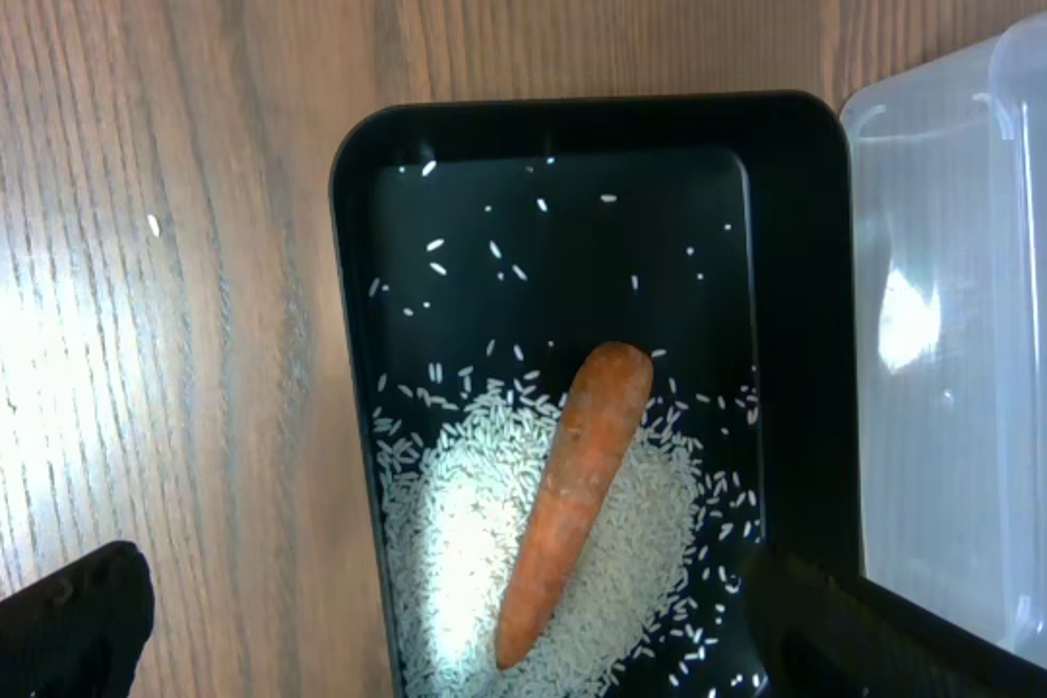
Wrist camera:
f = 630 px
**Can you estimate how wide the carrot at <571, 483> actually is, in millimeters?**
21 millimeters

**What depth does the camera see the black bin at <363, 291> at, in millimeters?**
223 millimeters

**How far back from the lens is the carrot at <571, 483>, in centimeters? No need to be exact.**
23 centimeters

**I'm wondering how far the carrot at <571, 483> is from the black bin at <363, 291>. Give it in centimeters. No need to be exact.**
10 centimeters

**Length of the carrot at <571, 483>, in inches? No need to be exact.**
5 inches

